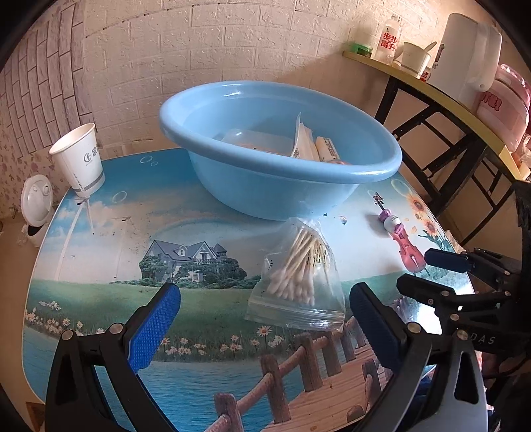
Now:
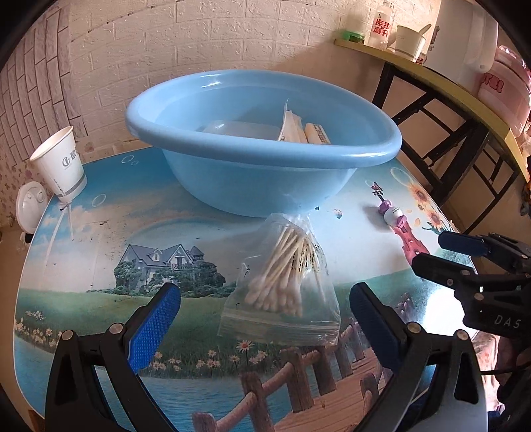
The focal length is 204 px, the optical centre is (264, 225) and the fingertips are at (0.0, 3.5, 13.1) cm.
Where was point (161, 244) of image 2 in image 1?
[186, 241]
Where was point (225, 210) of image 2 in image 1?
[246, 213]
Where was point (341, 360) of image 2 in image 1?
[345, 346]
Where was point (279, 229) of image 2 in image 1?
[296, 230]
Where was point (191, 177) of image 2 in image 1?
[216, 181]
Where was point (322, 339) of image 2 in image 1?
[330, 326]
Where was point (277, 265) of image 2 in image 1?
[295, 261]
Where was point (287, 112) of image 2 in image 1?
[300, 124]
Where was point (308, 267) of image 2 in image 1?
[320, 263]
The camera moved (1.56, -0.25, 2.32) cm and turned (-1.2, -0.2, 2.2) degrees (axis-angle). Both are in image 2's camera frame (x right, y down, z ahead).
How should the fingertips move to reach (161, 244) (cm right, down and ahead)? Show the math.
Match in image 1: (186, 241)
Lens distortion: too large to triangulate
Depth by eye ~ 15.6 cm
Right of the camera ~ -8.7 cm
Down from the camera ~ 1.6 cm
From the fingertips = (right, down, depth) - fingertips = (-8.7, 1.6, 15.6) - (0.0, 3.5, 13.1) = (-8.7, -1.9, 2.5) cm
Would closing now pinch that exact spot? no
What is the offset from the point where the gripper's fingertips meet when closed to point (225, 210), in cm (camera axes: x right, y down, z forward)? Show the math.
Match in image 1: (246, 213)
Lens distortion: small
With the camera's turn undone = (246, 213) rotated by (1.2, 0.2, -2.2) degrees = (246, 209)
Disparity in x = 246 - 225 = 21 px
Pixels from centre = 246 - 264 = -18 px
Depth = (focal length * move right - pixels from centre * move ahead) / disparity = (204 * 1.56 - (-18) * 2.32) / 21 = (318.24 - (-41.76)) / 21 = 360 / 21 = 17.1 cm
Right of the camera = (x - centre x) * depth / focal length = (225 - 264) * 17.1 / 204 = -3.3 cm
Down from the camera = (y - centre y) * depth / focal length = (210 - 225) * 17.1 / 204 = -1.3 cm
From the fingertips = (right, down, depth) - fingertips = (-3.3, -1.3, 17.1) - (0.0, 3.5, 13.1) = (-3.3, -4.8, 4.0) cm
Would closing now pinch that exact spot? no
